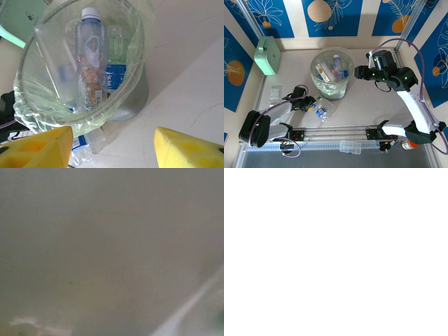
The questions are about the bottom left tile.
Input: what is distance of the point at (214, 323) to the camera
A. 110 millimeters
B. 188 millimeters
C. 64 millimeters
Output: A
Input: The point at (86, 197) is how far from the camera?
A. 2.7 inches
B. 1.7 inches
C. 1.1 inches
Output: A
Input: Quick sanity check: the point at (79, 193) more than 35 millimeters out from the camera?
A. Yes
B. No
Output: A
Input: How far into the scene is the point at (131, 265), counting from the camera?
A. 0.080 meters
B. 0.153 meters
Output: A
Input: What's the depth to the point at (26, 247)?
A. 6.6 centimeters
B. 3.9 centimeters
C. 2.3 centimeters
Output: A
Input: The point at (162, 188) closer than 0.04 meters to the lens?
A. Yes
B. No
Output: B
